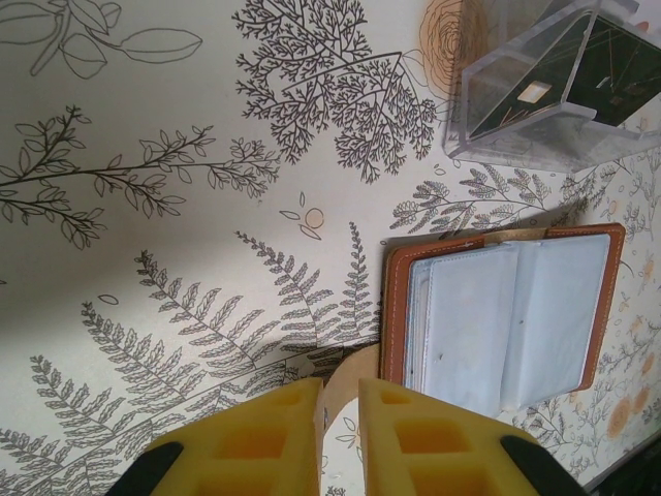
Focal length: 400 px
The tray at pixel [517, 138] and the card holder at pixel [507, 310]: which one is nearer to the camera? the tray
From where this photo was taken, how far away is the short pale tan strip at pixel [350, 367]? 161 mm
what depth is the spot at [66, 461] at 115 mm
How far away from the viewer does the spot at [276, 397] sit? 80 mm
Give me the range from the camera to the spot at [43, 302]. 104 mm
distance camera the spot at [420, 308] 168 mm
